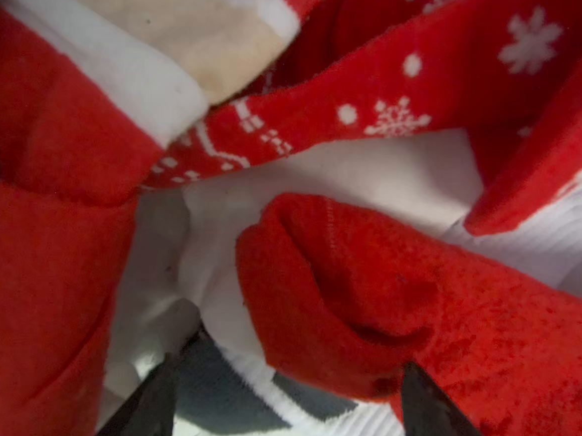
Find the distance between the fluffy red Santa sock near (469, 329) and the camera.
11.3cm
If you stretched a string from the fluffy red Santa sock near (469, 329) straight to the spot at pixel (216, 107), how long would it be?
10.2cm
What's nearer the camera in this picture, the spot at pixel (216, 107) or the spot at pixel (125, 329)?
The spot at pixel (216, 107)
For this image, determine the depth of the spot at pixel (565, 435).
13.5cm
